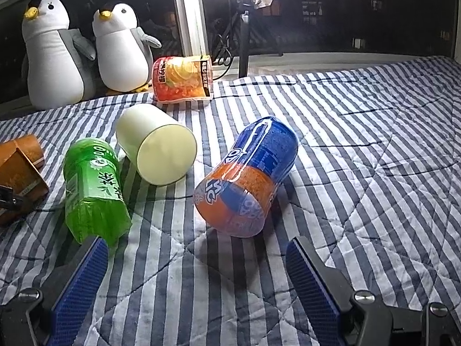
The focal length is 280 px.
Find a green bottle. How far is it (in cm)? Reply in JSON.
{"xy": [94, 202], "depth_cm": 23.5}
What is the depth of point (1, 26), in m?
0.613
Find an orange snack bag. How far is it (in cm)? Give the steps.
Location: (180, 79)
Opposite edges: (152, 81), (212, 76)
Size in the image = sqrt((212 - 152)**2 + (81 - 76)**2) = 60 px
Physical size ~ 10.2 cm
Distance from the camera = focal length * physical size / size in the image = 280 * 10.2 / 60 = 47.6 cm
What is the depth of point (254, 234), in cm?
23.5
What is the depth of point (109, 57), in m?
0.577
